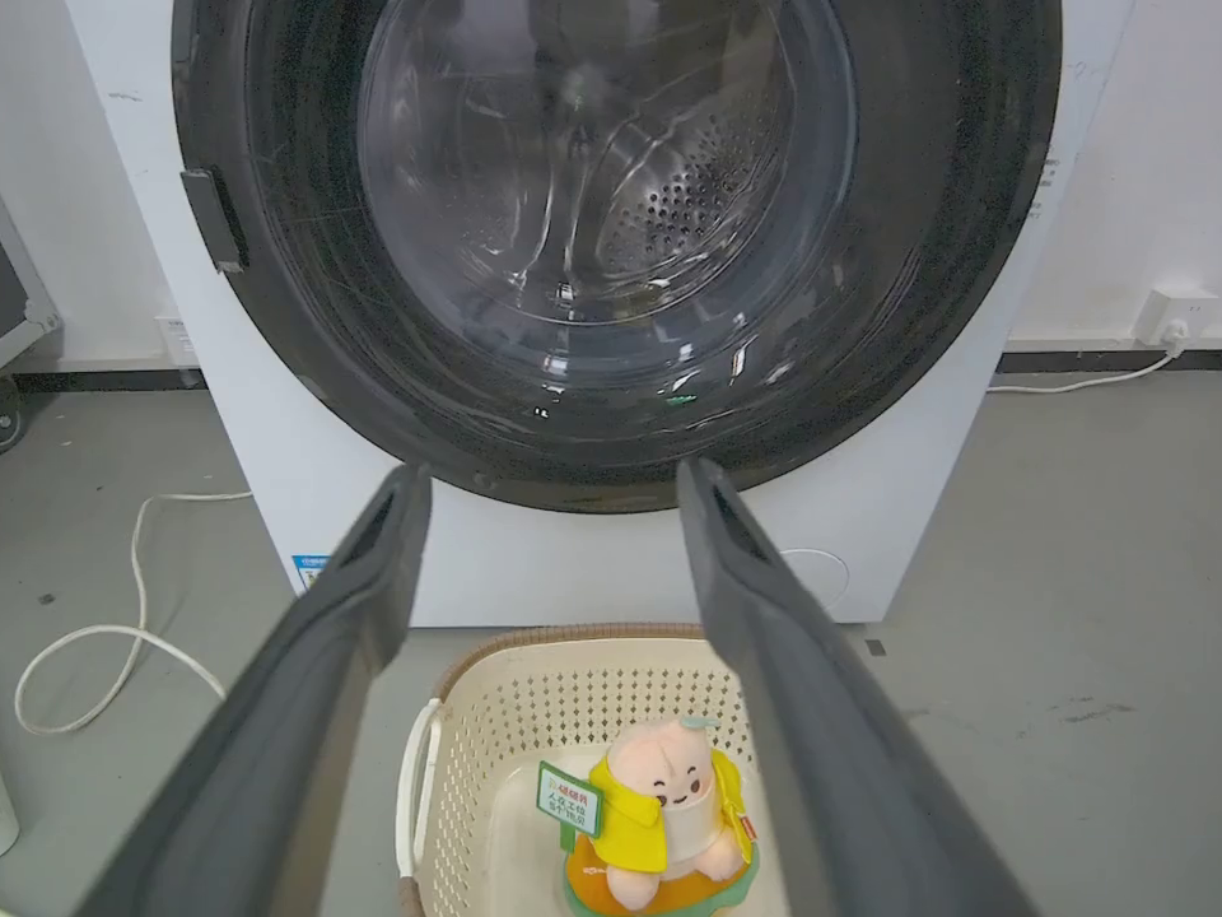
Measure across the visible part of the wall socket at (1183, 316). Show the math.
True size ≈ 12.3 cm
Edge pixels: (1138, 316), (1213, 316)
Size in the image = 1213 − 1138 = 75 px
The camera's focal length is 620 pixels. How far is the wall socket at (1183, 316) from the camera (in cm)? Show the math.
Depth = focal length × true size ÷ size in the image = 620 × 12.3 ÷ 75 = 101.7 cm
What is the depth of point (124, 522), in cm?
86.6
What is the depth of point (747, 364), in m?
0.437
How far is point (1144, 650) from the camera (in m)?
0.639
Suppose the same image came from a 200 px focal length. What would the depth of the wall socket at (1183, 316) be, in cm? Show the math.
Depth = focal length × true size ÷ size in the image = 200 × 12.3 ÷ 75 = 32.8 cm
